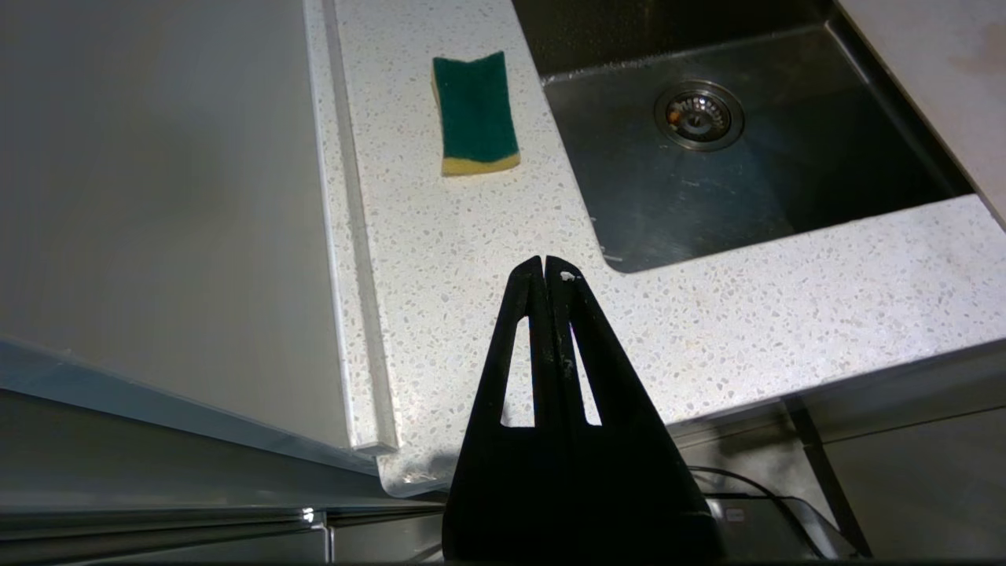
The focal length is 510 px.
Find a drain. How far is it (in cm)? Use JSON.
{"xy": [696, 111], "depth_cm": 67.5}
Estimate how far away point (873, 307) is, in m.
0.319
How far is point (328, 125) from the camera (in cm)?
34.4
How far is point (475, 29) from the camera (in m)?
0.447
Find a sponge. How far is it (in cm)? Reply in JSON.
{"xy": [469, 81], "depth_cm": 39.1}
